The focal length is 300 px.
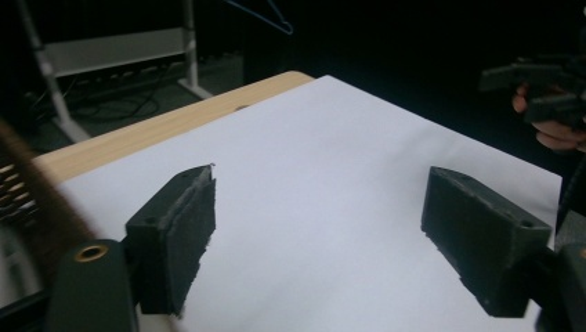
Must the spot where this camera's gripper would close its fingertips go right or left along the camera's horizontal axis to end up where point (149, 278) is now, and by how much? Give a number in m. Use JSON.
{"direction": "left", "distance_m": 0.042}

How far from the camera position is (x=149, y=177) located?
1.247ft

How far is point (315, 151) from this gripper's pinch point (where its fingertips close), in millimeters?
370

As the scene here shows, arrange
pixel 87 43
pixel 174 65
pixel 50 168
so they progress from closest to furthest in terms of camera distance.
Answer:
pixel 50 168 < pixel 87 43 < pixel 174 65

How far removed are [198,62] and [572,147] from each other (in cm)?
245.7

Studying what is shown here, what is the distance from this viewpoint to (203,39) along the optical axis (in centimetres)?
236.0

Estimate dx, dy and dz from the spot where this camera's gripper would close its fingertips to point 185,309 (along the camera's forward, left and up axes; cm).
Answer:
(14.8, 10.3, -11.9)

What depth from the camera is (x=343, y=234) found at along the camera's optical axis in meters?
0.353

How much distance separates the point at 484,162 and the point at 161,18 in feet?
6.879

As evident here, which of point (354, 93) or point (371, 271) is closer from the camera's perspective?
point (371, 271)

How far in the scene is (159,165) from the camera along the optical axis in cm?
40.2

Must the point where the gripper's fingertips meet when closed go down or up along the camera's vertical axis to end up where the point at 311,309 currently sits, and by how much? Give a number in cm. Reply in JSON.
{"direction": "down", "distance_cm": 12.7}

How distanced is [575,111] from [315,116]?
0.361m

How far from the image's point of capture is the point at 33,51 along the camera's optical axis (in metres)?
1.320

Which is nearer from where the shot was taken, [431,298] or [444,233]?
[444,233]

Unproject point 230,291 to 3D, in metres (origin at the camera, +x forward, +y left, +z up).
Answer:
(0.279, 0.058, -0.118)

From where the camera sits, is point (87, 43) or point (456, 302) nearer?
point (456, 302)

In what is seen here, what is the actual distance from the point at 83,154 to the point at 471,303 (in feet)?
1.723

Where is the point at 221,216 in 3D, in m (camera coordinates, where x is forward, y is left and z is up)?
(0.347, 0.081, -0.059)

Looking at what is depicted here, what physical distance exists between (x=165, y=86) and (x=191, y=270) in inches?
86.91

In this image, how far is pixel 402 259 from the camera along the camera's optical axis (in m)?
0.337

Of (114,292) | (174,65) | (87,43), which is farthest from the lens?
(174,65)

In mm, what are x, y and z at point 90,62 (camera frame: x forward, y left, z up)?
(1601, 1086, 553)

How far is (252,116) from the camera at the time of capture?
1.752ft

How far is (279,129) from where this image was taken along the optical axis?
517mm

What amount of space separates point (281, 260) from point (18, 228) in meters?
0.261

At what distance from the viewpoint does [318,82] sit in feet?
2.282
